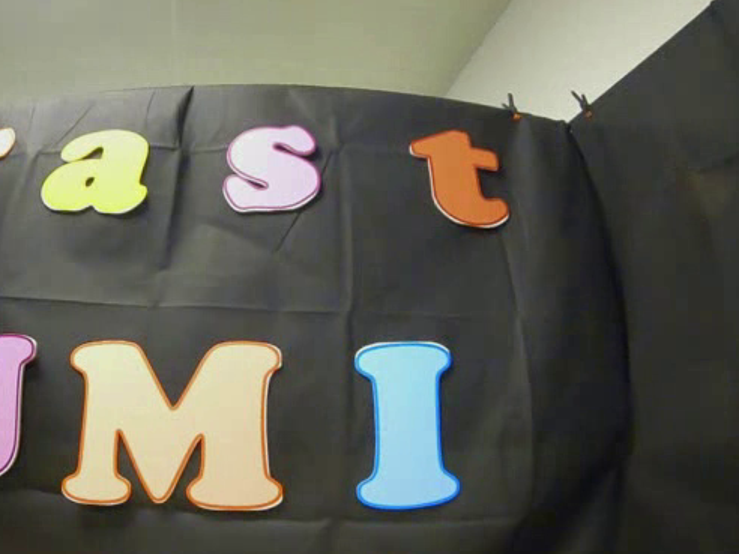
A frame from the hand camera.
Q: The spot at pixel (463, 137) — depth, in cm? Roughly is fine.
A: 113 centimetres.
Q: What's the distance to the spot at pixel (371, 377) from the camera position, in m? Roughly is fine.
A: 0.79 metres.
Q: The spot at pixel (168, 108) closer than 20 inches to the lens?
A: No.
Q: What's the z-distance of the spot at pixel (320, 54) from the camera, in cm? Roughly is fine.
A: 239 centimetres.
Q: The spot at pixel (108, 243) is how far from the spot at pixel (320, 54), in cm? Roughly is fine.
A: 207 centimetres.
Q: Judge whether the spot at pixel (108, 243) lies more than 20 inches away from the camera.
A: Yes.
